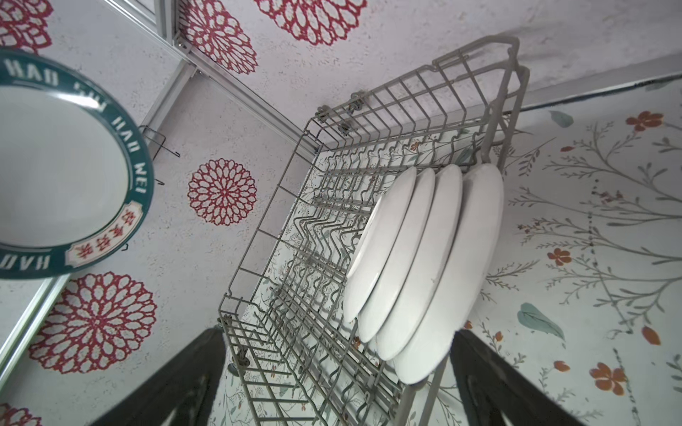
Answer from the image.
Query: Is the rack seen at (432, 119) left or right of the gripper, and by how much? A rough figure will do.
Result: I'd say 16 centimetres to the right.
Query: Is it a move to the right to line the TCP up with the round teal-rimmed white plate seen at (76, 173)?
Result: No.
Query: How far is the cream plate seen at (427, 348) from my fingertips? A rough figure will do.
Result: That's about 9 centimetres.
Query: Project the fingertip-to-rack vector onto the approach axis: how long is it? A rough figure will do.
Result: That'd be 34 centimetres.
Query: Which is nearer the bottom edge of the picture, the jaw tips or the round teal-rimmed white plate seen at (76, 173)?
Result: The jaw tips are closer to the bottom edge than the round teal-rimmed white plate seen at (76, 173).
